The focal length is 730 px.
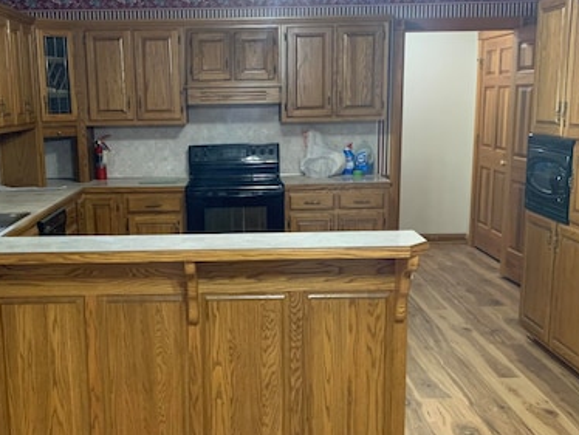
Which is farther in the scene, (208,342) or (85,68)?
(85,68)

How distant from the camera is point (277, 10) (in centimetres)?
578

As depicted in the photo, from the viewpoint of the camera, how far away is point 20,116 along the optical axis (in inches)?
191

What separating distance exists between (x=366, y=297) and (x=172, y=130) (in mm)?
3626

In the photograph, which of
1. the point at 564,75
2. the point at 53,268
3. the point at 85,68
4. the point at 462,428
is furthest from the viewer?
the point at 85,68

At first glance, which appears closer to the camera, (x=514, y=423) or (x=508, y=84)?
(x=514, y=423)

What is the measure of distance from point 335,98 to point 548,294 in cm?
226

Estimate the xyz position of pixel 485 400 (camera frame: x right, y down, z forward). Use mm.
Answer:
(1001, 940, 3789)

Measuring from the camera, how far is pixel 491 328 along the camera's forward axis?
4.94m

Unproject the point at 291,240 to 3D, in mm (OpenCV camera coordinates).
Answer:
(7, 87, 2695)

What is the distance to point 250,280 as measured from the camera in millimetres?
2713

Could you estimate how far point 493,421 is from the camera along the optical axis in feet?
11.6

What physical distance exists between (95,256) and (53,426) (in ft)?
2.50

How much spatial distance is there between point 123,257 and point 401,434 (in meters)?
1.27

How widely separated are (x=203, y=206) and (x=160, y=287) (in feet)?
9.28

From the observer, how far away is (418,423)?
349 centimetres

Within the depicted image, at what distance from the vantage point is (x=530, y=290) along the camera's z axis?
4618mm

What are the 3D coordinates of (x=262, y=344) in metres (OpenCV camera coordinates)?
(-0.10, 0.48, 2.75)

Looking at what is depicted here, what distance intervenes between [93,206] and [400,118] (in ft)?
8.40

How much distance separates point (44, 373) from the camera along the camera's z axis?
8.89 feet

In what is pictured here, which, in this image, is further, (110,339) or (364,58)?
(364,58)

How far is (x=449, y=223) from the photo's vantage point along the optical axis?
765cm

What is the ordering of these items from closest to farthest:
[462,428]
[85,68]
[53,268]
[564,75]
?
[53,268], [462,428], [564,75], [85,68]
